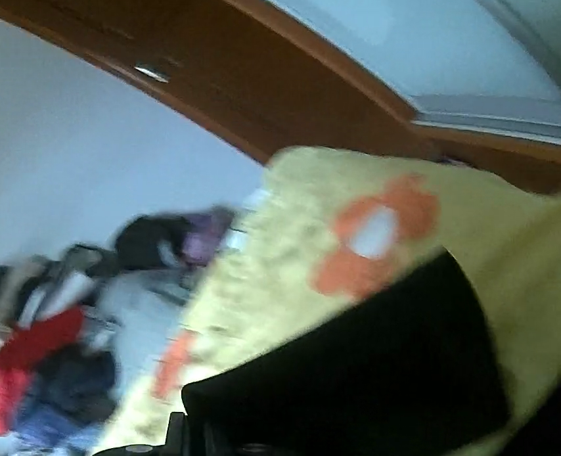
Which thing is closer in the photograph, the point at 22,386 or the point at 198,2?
the point at 22,386

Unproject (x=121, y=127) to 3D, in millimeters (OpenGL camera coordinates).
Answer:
(-739, 495, -2235)

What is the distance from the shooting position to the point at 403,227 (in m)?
0.232

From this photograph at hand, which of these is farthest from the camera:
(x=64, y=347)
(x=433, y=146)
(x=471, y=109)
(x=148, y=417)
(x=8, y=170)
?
(x=8, y=170)

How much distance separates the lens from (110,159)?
7.394ft

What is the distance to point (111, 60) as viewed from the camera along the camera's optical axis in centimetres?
211.4

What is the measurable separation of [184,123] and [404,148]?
42.58 inches

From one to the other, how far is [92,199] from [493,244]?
91.60 inches

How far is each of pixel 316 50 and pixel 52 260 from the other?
174.6cm

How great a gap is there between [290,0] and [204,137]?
4.213 ft

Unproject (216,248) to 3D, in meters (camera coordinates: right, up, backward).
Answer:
(-0.271, -0.084, -2.076)

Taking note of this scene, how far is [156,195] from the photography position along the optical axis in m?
2.332

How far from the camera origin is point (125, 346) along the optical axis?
186.5 centimetres

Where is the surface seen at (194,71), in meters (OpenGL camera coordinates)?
(-0.374, 0.736, -2.196)

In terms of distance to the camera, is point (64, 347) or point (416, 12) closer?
point (416, 12)

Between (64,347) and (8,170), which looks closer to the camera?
(64,347)

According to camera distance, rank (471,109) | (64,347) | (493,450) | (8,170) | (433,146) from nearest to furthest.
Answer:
(493,450) < (471,109) < (433,146) < (64,347) < (8,170)

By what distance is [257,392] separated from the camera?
12.0 cm

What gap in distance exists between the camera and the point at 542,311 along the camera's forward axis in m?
0.136

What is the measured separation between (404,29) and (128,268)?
1.686 metres

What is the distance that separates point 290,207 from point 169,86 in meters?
1.970

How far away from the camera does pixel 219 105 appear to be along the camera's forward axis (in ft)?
7.380

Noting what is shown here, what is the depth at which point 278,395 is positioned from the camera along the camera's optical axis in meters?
0.119
